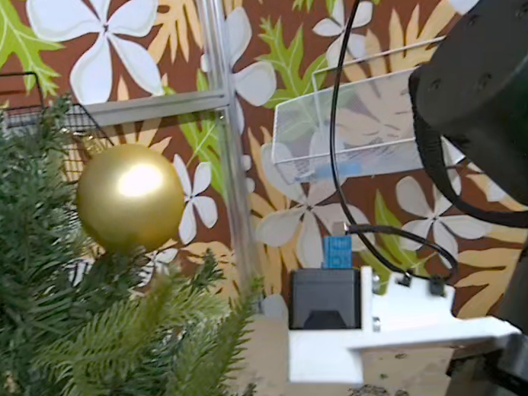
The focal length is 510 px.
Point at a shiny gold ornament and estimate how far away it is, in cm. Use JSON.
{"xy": [131, 196], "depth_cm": 26.3}
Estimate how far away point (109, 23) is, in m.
0.754
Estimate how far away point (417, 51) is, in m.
0.734
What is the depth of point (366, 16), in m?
0.760
